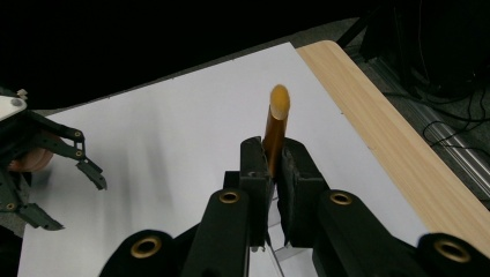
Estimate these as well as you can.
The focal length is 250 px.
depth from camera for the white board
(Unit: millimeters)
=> 402 millimeters
